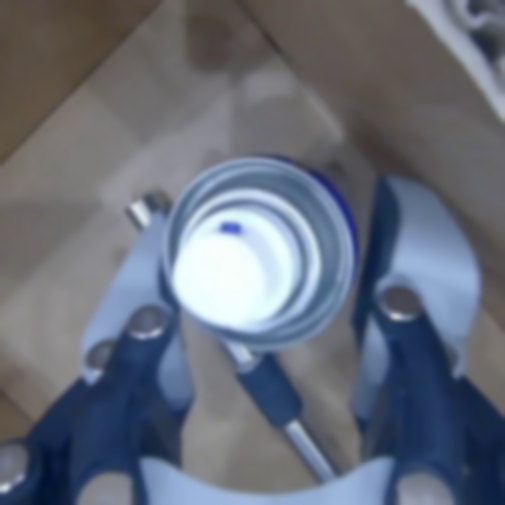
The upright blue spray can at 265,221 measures 0.045 m across.
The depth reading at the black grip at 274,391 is 0.191 m.
